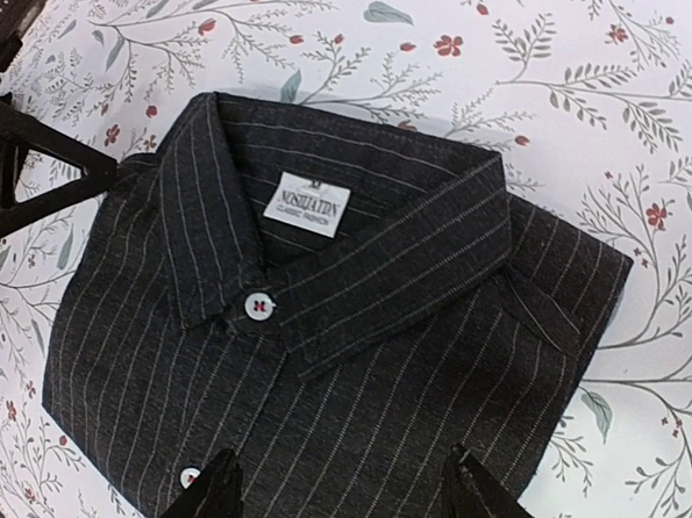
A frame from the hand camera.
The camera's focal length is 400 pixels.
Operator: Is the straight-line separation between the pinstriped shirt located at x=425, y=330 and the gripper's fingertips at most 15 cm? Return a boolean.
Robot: True
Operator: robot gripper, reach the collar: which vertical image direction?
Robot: Up
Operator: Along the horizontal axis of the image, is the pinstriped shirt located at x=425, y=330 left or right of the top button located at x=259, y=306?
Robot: Right
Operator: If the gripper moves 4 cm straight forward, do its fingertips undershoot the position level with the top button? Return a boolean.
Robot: True
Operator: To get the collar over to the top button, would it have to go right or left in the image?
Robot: Left
